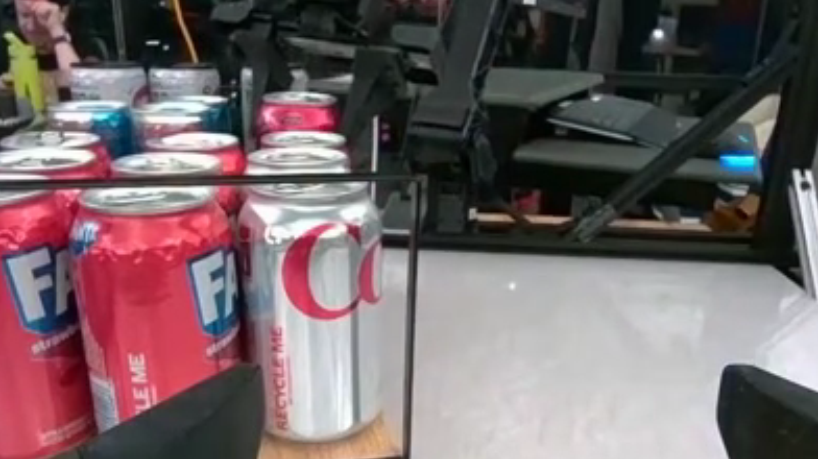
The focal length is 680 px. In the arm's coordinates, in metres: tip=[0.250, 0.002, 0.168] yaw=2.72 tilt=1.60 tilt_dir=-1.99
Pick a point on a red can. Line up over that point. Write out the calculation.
Red can: at (297, 111)
Where the gripper would land: below the picture
Offset right in the picture ≈ -0.094 m
Offset up in the picture ≈ 0.338 m
Picture right, in the arm's axes = (cos(yaw), sin(yaw)) = (cos(2.72), sin(2.72)) = (-0.912, 0.409)
Picture up, in the arm's axes = (-sin(yaw), cos(yaw)) = (-0.409, -0.912)
Move = offset right × picture right + offset up × picture up = -0.094 × (-0.912, 0.409) + 0.338 × (-0.409, -0.912) = (-0.053, -0.347) m
Goal = tip + move = (0.250, 0.002) + (-0.053, -0.347) = (0.197, -0.345) m
Length of the move = √((-0.053)² + (-0.347)²) = 0.351 m
Lined up to begin with (within 0.02 m)? 0.351 ≥ 0.02, so no
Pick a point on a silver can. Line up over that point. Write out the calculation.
Silver can: at (309, 226)
Where the gripper would land: below the picture
Offset right in the picture ≈ -0.058 m
Offset up in the picture ≈ 0.176 m
Picture right, in the arm's axes = (cos(yaw), sin(yaw)) = (cos(2.72), sin(2.72)) = (-0.912, 0.409)
Picture up, in the arm's axes = (-sin(yaw), cos(yaw)) = (-0.409, -0.912)
Move = offset right × picture right + offset up × picture up = -0.058 × (-0.912, 0.409) + 0.176 × (-0.409, -0.912) = (-0.019, -0.184) m
Goal = tip + move = (0.250, 0.002) + (-0.019, -0.184) = (0.231, -0.182) m
Length of the move = √((-0.019)² + (-0.184)²) = 0.185 m
Lined up to begin with (within 0.02 m)? 0.185 ≥ 0.02, so no
